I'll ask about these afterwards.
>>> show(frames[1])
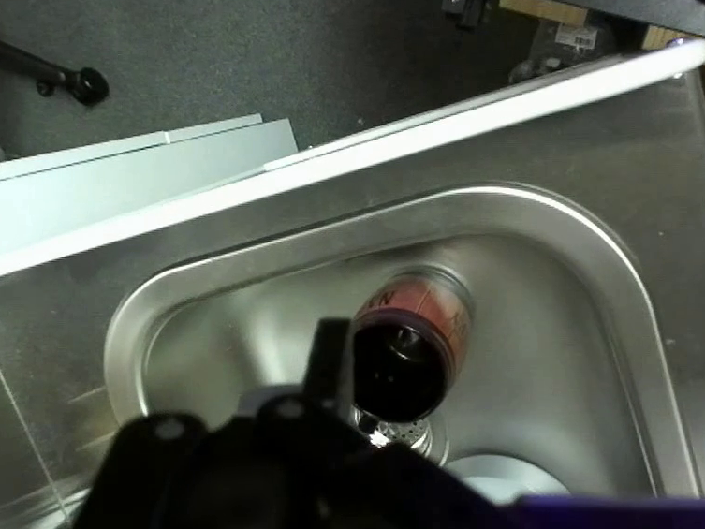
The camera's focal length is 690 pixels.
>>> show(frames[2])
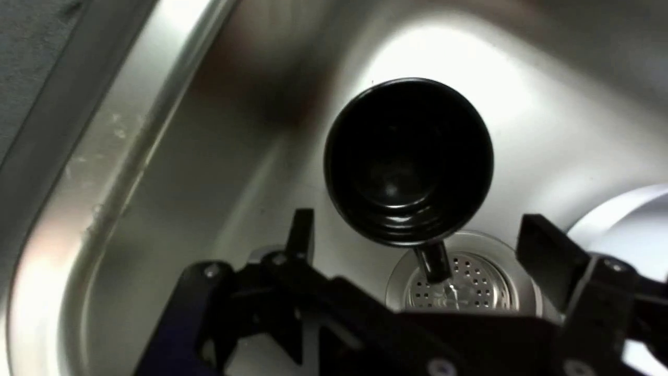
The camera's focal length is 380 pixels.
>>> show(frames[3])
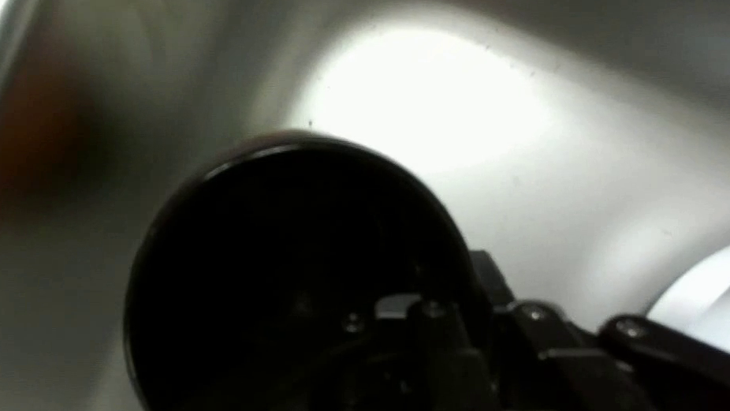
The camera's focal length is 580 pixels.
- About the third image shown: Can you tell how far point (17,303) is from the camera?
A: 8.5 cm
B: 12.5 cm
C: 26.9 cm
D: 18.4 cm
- D
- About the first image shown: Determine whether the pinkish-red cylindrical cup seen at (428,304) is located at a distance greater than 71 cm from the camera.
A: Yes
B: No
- B
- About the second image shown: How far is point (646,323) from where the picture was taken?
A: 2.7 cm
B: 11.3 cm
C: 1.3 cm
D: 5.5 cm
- B
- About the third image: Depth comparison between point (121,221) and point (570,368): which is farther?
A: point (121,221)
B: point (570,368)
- A
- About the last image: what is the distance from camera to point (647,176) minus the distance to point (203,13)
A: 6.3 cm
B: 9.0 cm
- A
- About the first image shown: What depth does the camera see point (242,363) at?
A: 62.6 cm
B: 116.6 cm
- A
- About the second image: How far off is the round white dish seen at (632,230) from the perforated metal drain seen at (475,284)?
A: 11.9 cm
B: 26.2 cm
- A
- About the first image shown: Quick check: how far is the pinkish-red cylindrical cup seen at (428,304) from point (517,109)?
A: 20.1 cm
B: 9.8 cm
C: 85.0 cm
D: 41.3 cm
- A
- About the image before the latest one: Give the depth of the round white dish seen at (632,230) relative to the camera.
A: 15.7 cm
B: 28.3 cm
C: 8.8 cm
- B
